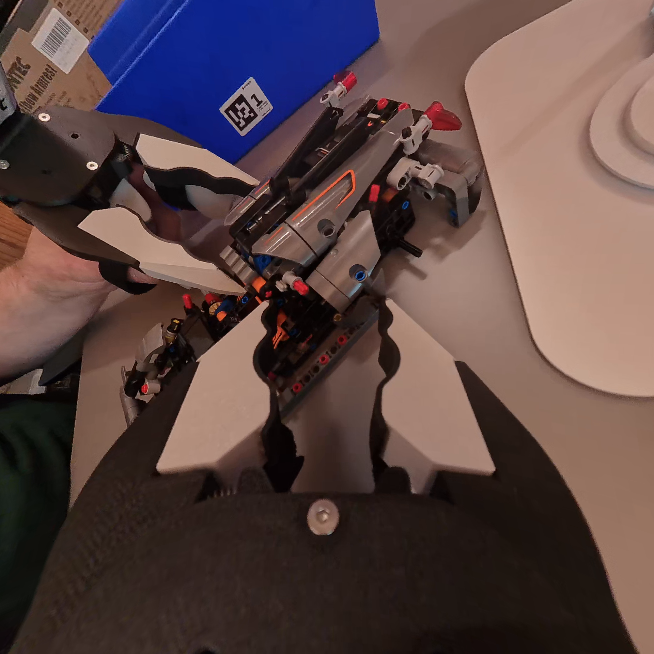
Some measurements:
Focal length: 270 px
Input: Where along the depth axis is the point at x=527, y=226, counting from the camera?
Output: 13.9 centimetres
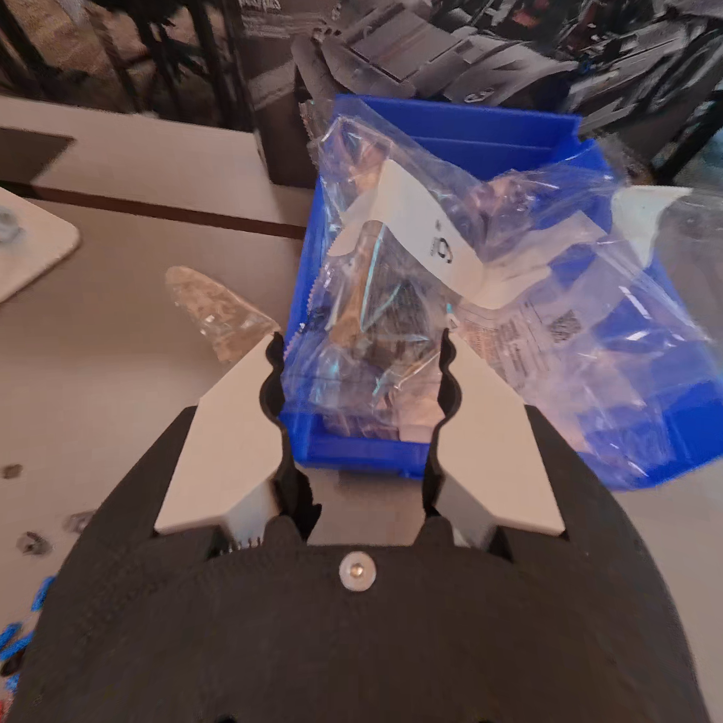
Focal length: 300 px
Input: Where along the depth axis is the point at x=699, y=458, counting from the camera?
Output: 15.0 centimetres
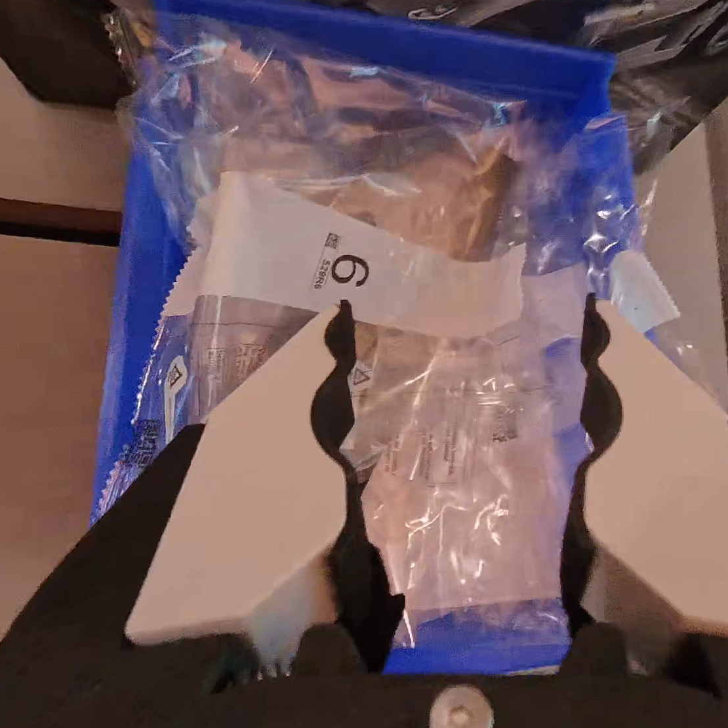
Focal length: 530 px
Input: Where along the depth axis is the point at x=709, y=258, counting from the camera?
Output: 33.7 centimetres
